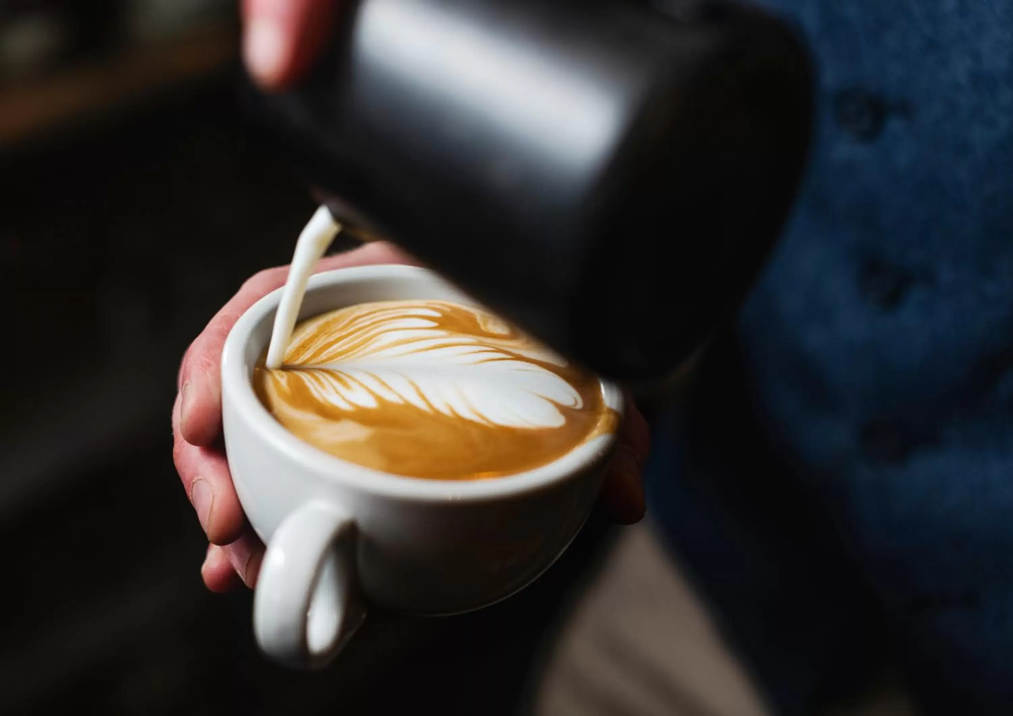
Estimate the camera's range to the coffee in cup @ (433,390).
I'd estimate 0.401 meters.
Depth estimate for the white ceramic cup @ (383,511), please.
The white ceramic cup @ (383,511) sits about 0.351 meters away.
How long is the coffee in cup @ (433,390) at its longest point?
Estimated 0.101 meters.
Tell me how wide the white ceramic cup @ (383,511) is.
I'd estimate 0.101 meters.
Please estimate how far the coffee in cup @ (433,390) lies from the white ceramic cup @ (383,511).
They're about 0.058 meters apart.
Where along the depth axis is the cup handle, counting from the camera?
Approximately 0.337 meters.
